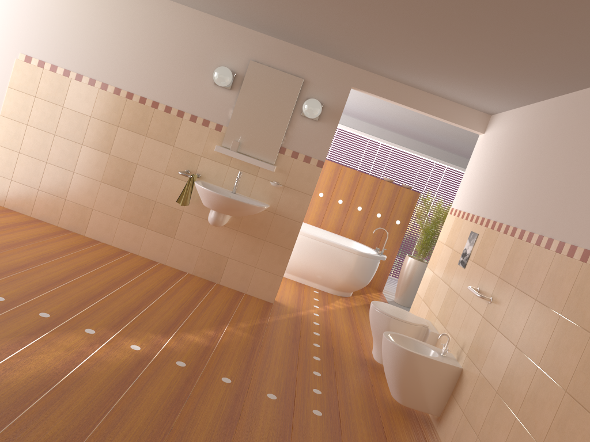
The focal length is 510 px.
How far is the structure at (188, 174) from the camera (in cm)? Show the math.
Endpoints: (180, 171), (199, 178)
True size ≈ 17.5 cm
Size in the image = √((199 - 180)² + (178 - 171)²) = 20 px
Distance from the camera = focal length × true size / size in the image = 510 × 17.5 / 20 = 446.2 cm
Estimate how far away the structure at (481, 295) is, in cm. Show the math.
Endpoints: (469, 285), (491, 302)
True size ≈ 17.9 cm
Size in the image = √((491 - 469)² + (302 - 285)²) = 28 px
Distance from the camera = focal length × true size / size in the image = 510 × 17.9 / 28 = 326.0 cm
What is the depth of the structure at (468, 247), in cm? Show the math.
Endpoints: (474, 232), (461, 266)
True size ≈ 27.5 cm
Size in the image = √((474 - 461)² + (266 - 232)²) = 36 px
Distance from the camera = focal length × true size / size in the image = 510 × 27.5 / 36 = 389.6 cm
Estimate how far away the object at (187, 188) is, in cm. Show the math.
Endpoints: (198, 175), (180, 205)
True size ≈ 31.1 cm
Size in the image = √((198 - 180)² + (205 - 175)²) = 35 px
Distance from the camera = focal length × true size / size in the image = 510 × 31.1 / 35 = 453.2 cm
